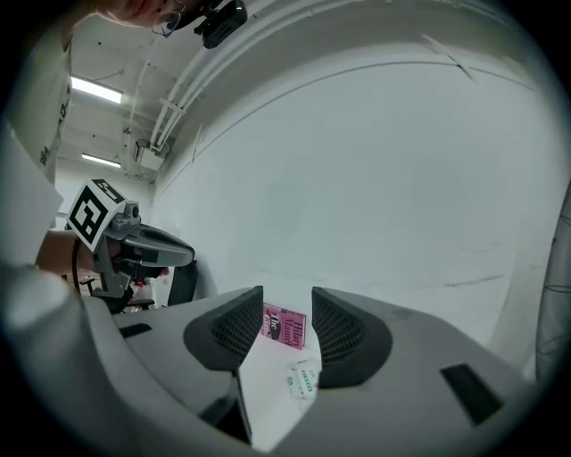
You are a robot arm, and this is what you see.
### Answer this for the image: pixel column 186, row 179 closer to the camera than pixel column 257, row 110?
no

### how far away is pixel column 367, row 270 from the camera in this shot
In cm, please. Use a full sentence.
In camera coordinates, pixel column 367, row 270 has a depth of 39.2 centimeters.

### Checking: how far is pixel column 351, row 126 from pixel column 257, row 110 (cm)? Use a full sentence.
The estimated distance from pixel column 257, row 110 to pixel column 351, row 126 is 76.4 centimeters.

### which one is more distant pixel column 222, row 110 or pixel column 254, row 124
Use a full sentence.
As for pixel column 222, row 110 and pixel column 254, row 124, the farther away is pixel column 222, row 110.

